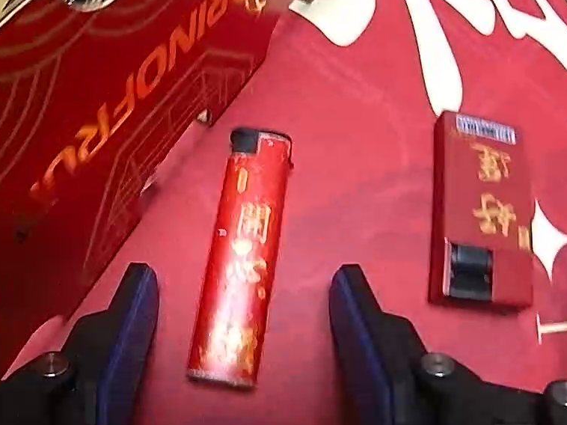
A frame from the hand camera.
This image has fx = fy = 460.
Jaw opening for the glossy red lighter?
0.019 meters

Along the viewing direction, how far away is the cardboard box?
0.099 meters

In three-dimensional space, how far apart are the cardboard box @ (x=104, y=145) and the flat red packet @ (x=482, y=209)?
0.111 meters

